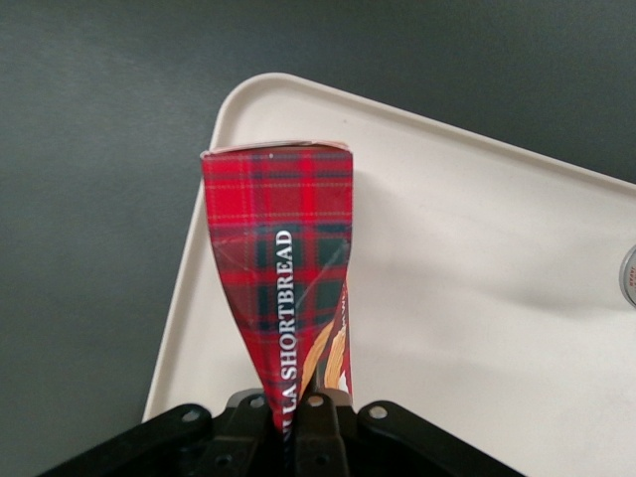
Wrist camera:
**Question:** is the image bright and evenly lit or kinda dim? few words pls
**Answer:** Somewhat dim, soft shadows

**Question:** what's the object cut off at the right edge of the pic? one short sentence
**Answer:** It's a round, silver-rimmed object, only partly in view.

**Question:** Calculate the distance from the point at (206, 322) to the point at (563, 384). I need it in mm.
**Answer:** About 239 mm.

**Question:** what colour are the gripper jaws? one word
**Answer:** Black

